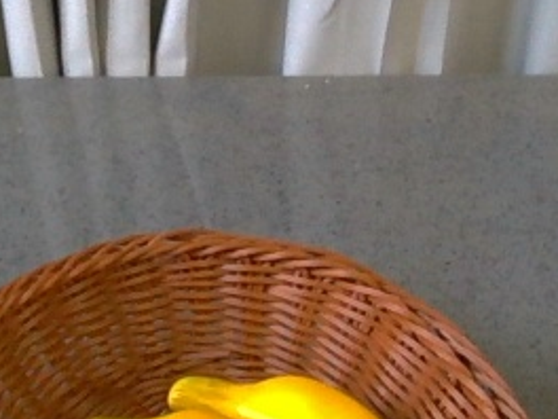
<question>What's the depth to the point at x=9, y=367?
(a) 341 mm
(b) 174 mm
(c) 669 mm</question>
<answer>(a)</answer>
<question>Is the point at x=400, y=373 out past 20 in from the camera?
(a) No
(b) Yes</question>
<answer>(a)</answer>
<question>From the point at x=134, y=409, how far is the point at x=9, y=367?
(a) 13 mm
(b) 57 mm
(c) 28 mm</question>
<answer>(b)</answer>
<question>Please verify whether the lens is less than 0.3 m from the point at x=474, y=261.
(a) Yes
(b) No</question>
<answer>(b)</answer>
